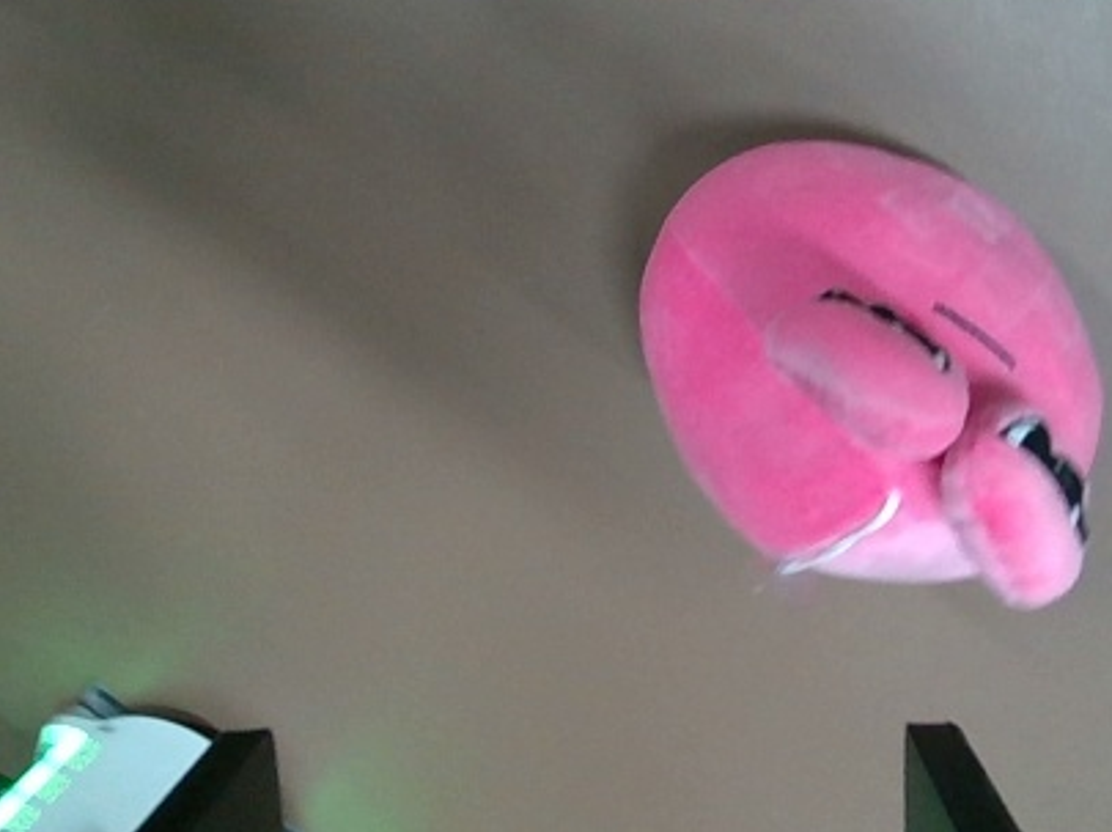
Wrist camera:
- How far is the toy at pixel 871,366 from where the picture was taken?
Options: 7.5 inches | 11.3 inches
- 11.3 inches
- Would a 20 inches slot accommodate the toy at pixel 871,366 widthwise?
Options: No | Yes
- Yes
